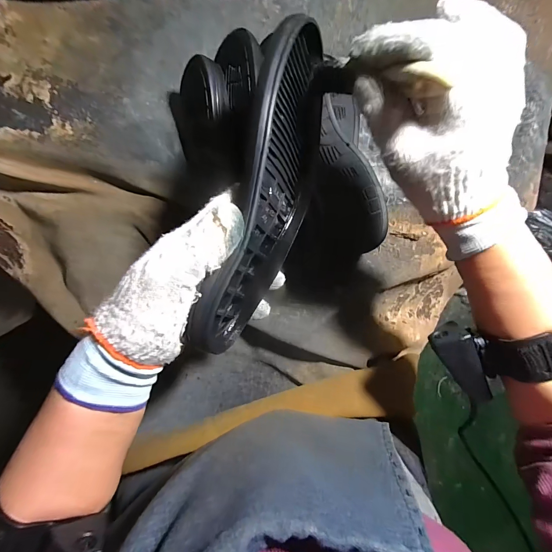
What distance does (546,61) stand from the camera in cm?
49.8

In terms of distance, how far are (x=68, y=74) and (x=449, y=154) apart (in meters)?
0.484

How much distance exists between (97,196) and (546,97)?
659mm

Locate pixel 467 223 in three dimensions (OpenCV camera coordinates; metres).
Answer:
(0.141, -0.038, 0.227)

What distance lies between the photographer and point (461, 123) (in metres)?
0.190

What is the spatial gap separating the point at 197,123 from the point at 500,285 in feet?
1.167

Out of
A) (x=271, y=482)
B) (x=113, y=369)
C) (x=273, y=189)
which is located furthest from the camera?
(x=273, y=189)

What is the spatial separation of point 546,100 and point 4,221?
2.694ft

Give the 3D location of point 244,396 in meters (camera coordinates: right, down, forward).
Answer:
(-0.042, 0.165, 0.421)

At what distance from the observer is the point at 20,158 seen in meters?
0.419

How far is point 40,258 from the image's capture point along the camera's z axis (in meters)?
0.461

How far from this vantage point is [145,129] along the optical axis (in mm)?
425

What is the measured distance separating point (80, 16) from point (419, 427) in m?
1.194

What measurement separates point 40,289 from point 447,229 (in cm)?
52.1

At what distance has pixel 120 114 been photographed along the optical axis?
1.404 feet

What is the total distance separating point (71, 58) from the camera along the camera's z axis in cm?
43.3

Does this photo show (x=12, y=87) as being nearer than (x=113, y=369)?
No

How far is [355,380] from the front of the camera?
1.258 feet

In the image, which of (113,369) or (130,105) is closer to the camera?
(113,369)

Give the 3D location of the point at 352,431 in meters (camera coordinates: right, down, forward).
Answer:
(0.073, 0.148, 0.289)

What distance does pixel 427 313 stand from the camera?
0.534m

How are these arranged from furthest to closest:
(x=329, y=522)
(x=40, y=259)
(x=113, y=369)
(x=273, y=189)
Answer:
(x=40, y=259)
(x=273, y=189)
(x=113, y=369)
(x=329, y=522)

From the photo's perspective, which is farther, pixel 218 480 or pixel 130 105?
pixel 130 105
